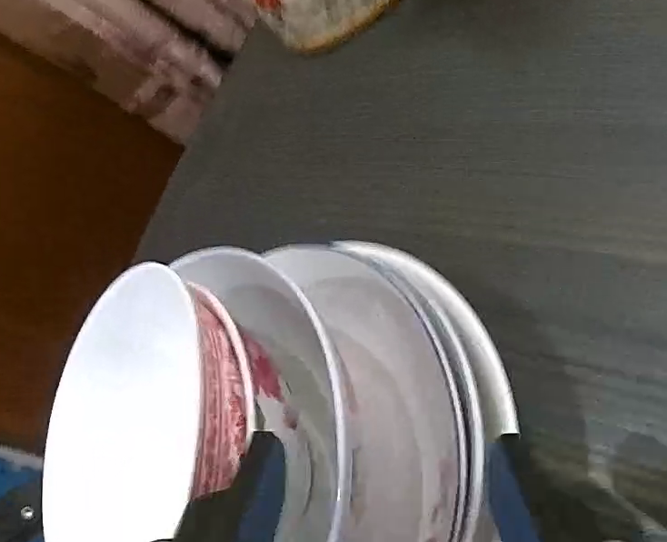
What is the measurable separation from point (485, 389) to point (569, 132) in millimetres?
114

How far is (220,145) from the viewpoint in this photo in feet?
1.295

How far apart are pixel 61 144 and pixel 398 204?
2.433 ft

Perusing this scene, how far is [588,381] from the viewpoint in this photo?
0.159 meters

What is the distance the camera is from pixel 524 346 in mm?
180

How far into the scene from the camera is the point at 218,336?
126 millimetres

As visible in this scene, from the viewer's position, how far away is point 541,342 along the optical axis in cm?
17.6

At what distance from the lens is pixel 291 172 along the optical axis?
317 mm

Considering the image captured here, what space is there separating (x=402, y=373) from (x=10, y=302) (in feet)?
2.774

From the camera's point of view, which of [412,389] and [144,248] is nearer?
[412,389]

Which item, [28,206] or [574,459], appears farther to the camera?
[28,206]

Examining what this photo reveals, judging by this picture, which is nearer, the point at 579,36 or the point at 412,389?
the point at 412,389

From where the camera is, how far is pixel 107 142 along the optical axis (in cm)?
84.8

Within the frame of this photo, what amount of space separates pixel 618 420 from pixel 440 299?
0.066 meters

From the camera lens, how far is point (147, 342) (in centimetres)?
15.7

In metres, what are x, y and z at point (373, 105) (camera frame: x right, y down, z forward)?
(0.021, -0.089, 0.292)

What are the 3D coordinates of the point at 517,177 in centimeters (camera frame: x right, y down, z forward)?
(7.2, -3.7, 21.0)

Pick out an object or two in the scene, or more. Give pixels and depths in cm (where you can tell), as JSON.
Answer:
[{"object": "plain white bowl", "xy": [122, 415], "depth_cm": 16.3}, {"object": "red-patterned bowl", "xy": [222, 406], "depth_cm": 11.6}, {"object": "white dish", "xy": [313, 378]}]
